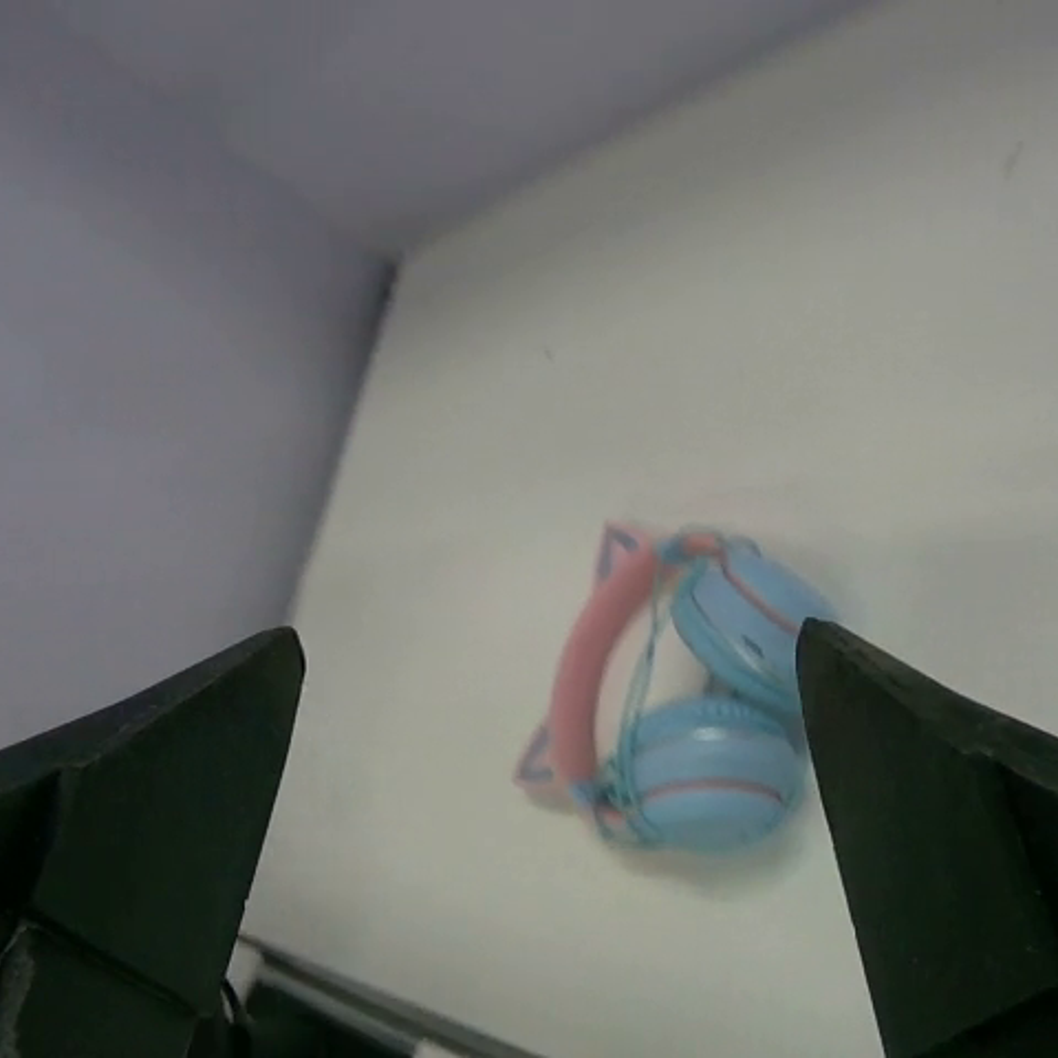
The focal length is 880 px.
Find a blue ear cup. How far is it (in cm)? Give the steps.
Location: (708, 770)
Edge pixels: (610, 762), (803, 784)
Apparent span = √((803 - 610)² + (784 - 762)²) = 194 px
Physical span ≈ 9.1 cm
Distance from the camera = focal length × physical span / apparent span = 880 × 9.1 / 194 = 41.3 cm
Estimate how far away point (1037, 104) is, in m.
0.485
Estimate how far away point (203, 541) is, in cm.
84.1
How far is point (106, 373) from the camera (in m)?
0.793
